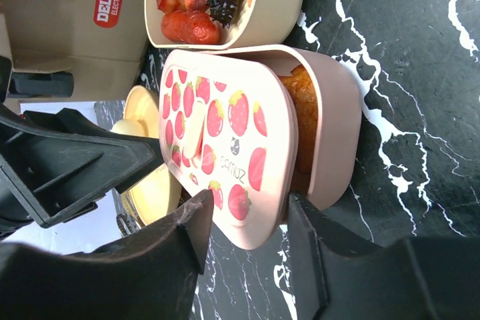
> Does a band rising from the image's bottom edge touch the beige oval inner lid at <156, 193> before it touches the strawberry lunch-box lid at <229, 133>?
Yes
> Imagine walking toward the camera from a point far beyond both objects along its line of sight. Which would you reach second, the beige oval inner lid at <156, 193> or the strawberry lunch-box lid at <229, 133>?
The strawberry lunch-box lid
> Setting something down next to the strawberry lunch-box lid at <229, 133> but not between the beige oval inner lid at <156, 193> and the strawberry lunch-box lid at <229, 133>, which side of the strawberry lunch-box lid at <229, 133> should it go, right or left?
Right
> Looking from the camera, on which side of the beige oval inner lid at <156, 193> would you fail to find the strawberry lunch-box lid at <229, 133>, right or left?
Left
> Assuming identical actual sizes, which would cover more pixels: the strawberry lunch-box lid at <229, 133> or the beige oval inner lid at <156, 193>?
The strawberry lunch-box lid
